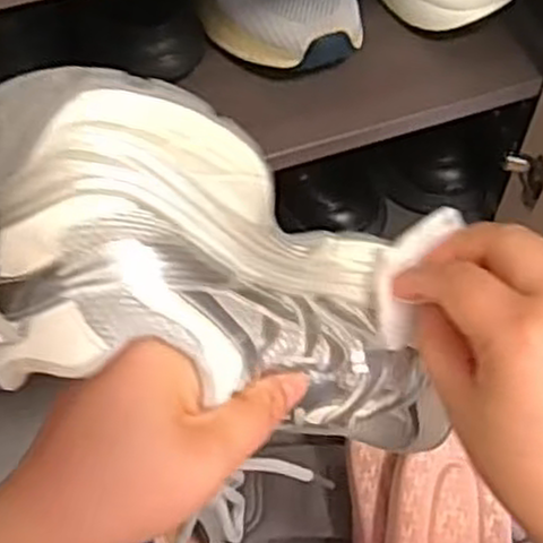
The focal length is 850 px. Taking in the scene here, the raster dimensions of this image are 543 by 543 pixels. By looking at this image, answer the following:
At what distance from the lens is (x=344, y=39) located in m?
0.594

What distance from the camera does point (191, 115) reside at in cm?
31.0

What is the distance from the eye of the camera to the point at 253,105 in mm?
614

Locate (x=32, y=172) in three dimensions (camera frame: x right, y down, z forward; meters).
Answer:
(-0.082, -0.034, 0.302)

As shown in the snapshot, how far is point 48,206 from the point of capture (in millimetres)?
305

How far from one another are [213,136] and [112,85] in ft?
0.131

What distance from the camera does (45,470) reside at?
294 millimetres

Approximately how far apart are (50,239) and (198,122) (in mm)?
67

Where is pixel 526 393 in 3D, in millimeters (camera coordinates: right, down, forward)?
(90, 43, 295)

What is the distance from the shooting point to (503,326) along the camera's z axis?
29.9 cm

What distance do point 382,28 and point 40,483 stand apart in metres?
0.464

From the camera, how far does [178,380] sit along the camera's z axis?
30.2 centimetres

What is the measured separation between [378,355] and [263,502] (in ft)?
1.378

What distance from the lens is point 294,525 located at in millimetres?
730

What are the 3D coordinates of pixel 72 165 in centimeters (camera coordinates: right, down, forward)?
(-6.8, -3.6, 30.1)

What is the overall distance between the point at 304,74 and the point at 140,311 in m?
0.367

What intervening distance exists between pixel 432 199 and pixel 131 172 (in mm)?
524

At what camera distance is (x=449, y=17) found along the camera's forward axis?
62.5cm
